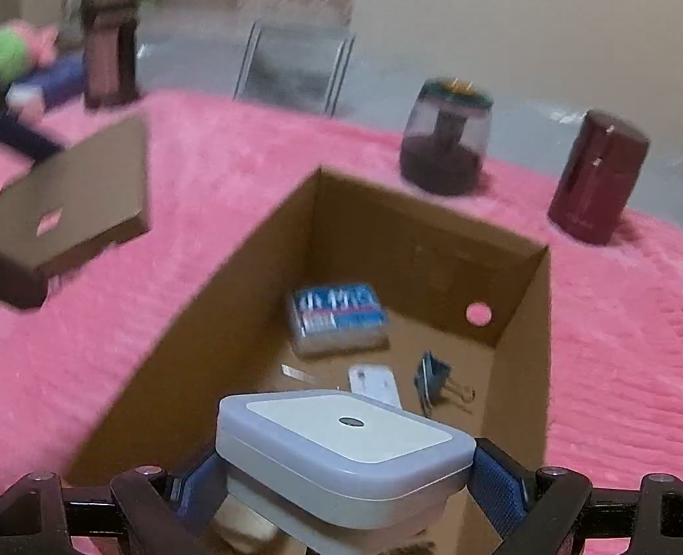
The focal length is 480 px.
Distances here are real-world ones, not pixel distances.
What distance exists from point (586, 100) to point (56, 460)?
147.2 cm

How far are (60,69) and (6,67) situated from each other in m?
0.132

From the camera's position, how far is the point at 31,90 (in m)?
0.793

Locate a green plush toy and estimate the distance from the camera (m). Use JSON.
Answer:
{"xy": [8, 53], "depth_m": 0.779}

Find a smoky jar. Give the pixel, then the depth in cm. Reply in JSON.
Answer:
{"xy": [447, 138], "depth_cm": 66.3}

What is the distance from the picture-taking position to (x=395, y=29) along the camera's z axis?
1.301 m

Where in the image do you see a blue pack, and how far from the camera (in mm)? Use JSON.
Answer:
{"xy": [339, 319], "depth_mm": 418}

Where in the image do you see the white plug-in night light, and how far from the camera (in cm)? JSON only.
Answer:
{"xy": [346, 456], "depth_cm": 10.4}

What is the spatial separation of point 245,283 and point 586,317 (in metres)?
0.398

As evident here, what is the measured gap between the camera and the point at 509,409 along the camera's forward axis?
0.331 meters

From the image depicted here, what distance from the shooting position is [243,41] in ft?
4.717

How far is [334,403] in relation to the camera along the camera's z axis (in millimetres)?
141

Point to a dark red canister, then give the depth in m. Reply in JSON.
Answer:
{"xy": [598, 174], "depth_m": 0.625}

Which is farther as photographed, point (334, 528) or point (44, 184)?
point (44, 184)

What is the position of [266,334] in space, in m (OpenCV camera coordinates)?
(-0.064, 0.048, 0.412)

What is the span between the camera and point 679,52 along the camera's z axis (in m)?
1.059

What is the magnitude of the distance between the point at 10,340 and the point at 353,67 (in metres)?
1.092

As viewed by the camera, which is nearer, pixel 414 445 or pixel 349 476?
pixel 349 476

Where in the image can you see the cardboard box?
(523,296)

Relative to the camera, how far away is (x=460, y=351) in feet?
1.486

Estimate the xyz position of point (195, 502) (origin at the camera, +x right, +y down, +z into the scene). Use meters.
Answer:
(-0.034, 0.050, 0.099)

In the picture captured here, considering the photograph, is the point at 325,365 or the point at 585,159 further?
the point at 585,159

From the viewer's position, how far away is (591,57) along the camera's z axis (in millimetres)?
1172
